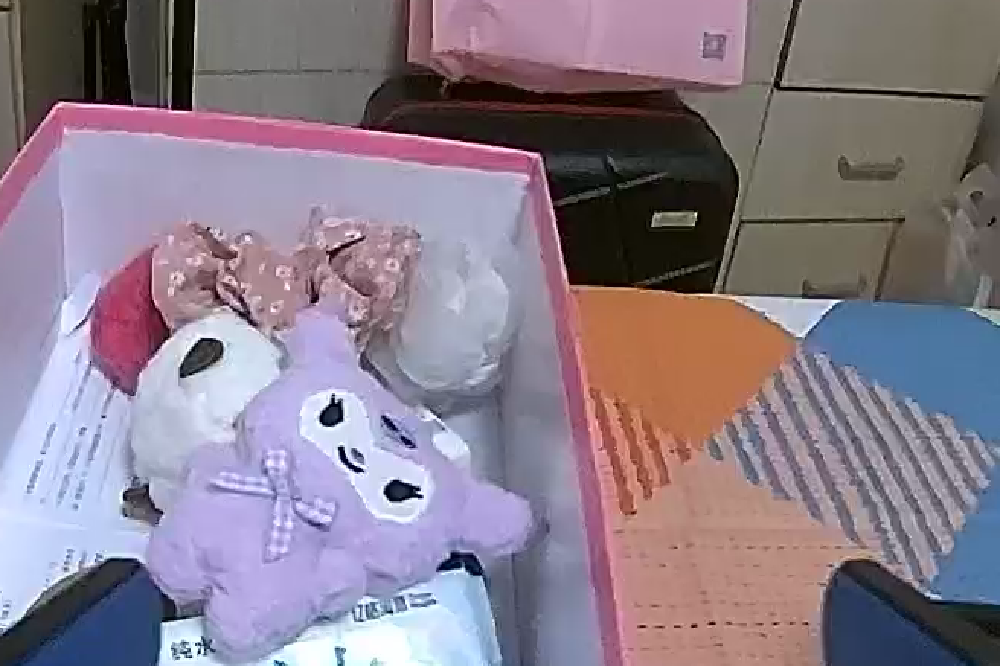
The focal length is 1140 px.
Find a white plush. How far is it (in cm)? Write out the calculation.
Location: (201, 390)
Edge pixels: (131, 474), (249, 322)
Apparent span = sqrt((249 - 131)^2 + (474 - 322)^2) = 192 px
Actual span ≈ 6.8 cm
Depth = focal length * actual span / apparent span = 1140 * 6.8 / 192 = 40.4 cm
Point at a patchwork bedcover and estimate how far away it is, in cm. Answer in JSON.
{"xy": [773, 467], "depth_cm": 48.8}
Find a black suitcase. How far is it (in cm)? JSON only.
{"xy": [621, 177], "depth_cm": 104.4}
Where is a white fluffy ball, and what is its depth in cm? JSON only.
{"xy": [461, 314], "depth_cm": 42.8}
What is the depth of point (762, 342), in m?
0.571
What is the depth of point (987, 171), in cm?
141.2
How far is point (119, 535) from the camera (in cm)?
39.5
